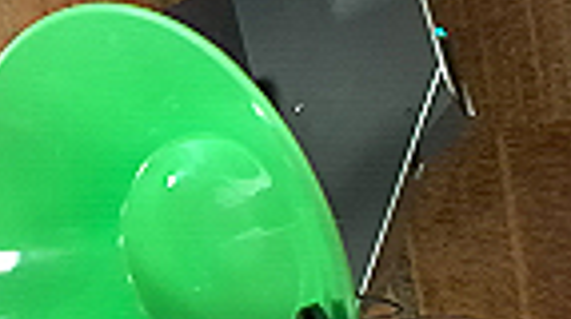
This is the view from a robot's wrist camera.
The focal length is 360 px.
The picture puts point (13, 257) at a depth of 0.166 meters.
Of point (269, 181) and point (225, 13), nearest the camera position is point (269, 181).
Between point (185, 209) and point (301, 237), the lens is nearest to point (301, 237).
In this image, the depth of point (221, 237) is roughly 0.161 meters.
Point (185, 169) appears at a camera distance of 0.169 meters.
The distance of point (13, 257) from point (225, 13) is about 0.453 meters.
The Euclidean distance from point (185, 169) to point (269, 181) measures 0.045 meters.
